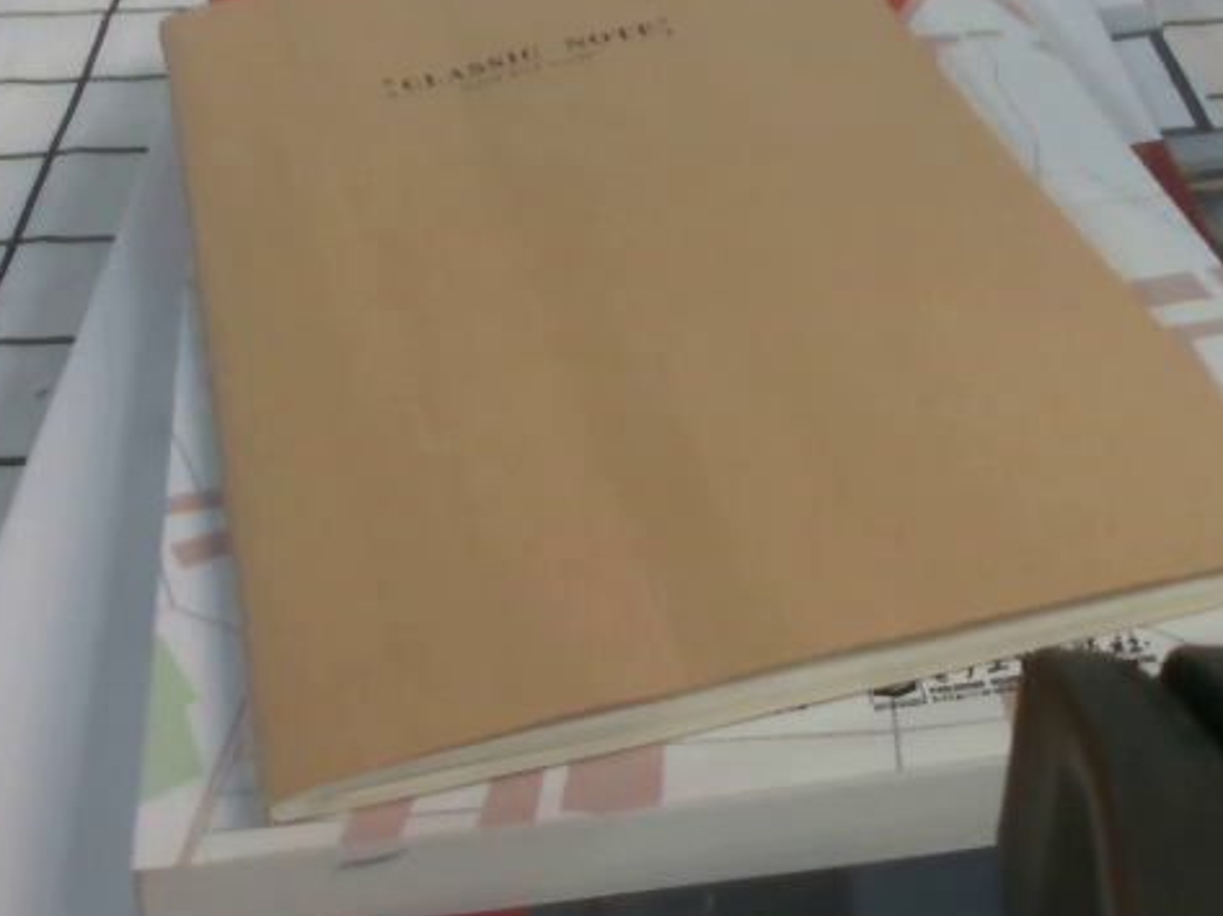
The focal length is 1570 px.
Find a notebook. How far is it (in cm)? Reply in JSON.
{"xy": [614, 454], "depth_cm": 25.7}
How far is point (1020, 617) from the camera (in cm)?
22.5
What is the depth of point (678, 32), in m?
0.355
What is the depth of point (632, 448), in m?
0.257
